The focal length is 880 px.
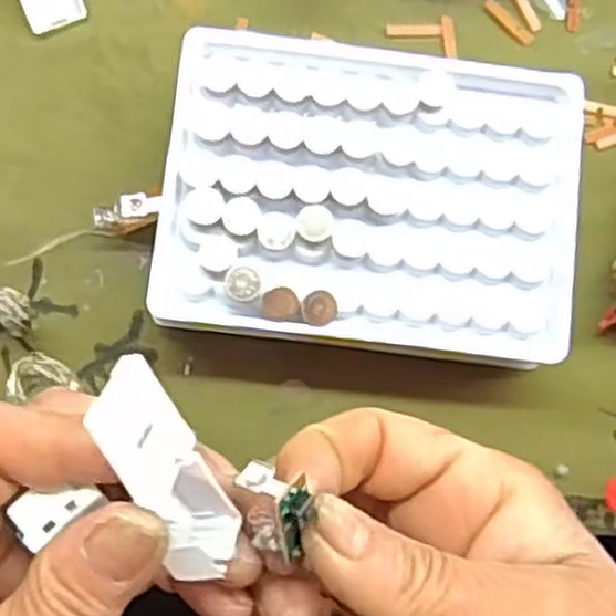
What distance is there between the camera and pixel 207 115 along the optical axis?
27.4 cm

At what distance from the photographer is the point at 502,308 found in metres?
0.28

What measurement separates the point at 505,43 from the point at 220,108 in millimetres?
111

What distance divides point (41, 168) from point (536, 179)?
164mm

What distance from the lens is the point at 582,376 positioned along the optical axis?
0.30 metres

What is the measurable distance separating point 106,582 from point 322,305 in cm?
10.9

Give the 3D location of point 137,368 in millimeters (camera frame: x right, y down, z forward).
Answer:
(-35, 12, 179)

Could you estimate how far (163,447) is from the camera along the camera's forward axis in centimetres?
18.7

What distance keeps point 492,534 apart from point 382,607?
0.04 m

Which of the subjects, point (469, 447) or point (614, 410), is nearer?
point (469, 447)

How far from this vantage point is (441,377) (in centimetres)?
30.0

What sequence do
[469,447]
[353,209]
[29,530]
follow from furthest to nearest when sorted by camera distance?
1. [353,209]
2. [469,447]
3. [29,530]

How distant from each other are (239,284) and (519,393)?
0.10 metres

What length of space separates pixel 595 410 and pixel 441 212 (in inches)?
3.42

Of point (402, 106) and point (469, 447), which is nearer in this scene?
point (469, 447)

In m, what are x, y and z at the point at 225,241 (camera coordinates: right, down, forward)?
(-0.025, -0.020, 0.269)

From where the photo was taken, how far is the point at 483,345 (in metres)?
0.28

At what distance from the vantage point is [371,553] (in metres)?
0.20

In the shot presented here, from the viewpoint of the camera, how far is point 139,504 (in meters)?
0.18

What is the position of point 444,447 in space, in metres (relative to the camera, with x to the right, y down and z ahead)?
(0.034, 0.034, 0.217)

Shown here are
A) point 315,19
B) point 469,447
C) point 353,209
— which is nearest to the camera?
point 469,447

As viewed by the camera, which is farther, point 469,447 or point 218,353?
point 218,353

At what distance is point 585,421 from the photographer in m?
0.30
